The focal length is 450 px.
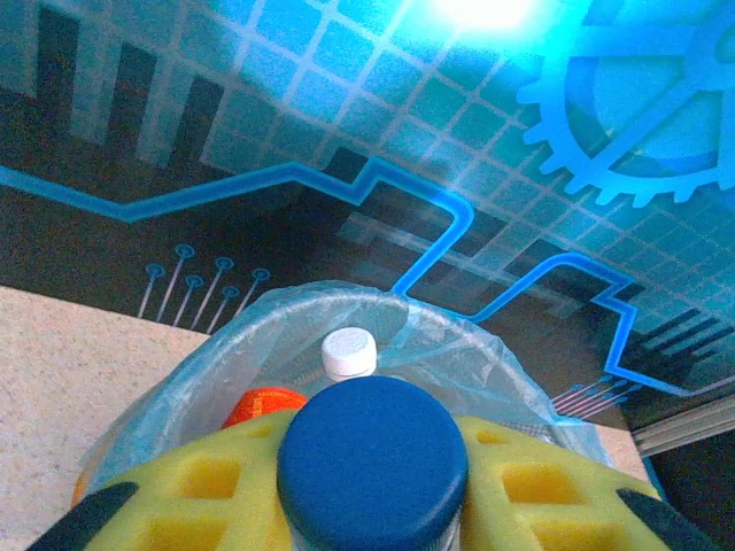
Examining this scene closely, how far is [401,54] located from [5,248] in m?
0.379

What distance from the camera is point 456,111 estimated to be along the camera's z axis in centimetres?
32.0

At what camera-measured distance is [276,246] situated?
1.352 ft

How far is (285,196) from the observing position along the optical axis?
1.212 ft

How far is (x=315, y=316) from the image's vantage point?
0.249 meters

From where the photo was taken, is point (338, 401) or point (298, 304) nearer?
point (338, 401)

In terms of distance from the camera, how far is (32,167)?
332mm

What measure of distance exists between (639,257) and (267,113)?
1.278 ft

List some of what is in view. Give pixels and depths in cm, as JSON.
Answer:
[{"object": "blue-capped bottle", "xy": [373, 459], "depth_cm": 6.9}]

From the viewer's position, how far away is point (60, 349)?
16.63 inches

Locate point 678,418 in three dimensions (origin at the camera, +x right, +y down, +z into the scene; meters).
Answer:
(0.551, 0.255, 0.784)

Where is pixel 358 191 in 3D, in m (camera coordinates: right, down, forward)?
(-0.007, -0.069, 0.369)

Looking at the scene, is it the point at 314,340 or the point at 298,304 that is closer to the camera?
the point at 298,304

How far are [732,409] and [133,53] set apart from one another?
0.940 meters

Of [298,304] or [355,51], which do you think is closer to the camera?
[298,304]

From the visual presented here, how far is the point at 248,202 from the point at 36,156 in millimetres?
155

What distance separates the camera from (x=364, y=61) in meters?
0.288

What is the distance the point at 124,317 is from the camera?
0.473m
